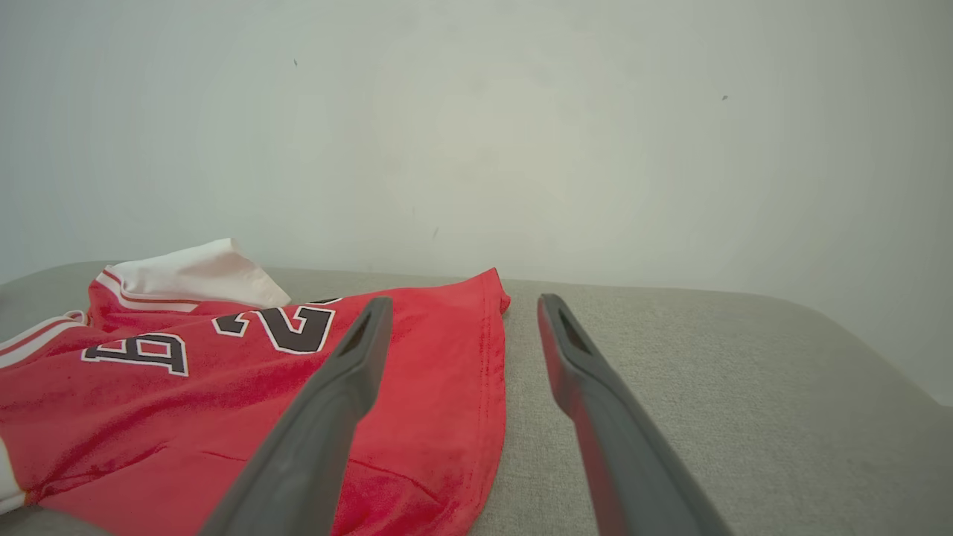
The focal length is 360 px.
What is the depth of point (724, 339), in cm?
32.4
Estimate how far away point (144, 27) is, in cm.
50.6
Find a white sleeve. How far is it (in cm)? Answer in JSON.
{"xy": [203, 272], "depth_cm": 31.8}
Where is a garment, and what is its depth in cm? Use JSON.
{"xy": [153, 380], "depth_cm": 23.4}
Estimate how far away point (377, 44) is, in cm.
47.7
